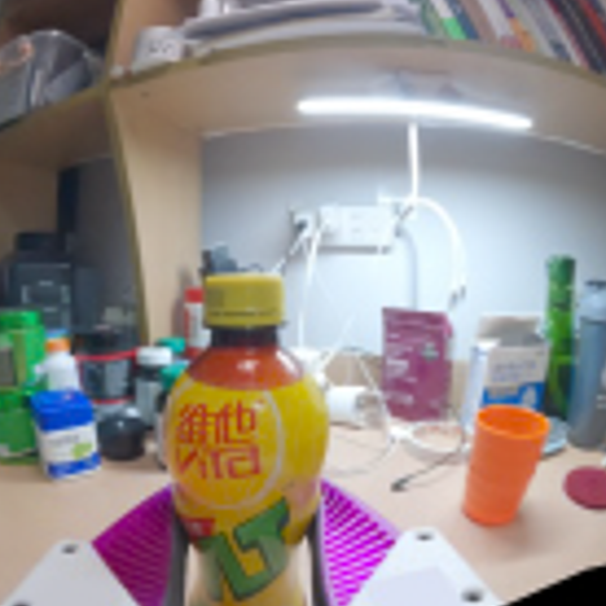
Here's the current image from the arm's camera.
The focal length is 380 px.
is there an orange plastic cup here Yes
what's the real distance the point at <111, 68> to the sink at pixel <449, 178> I don't see any sink in this image.
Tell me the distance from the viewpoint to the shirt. I can't find the shirt in this picture.
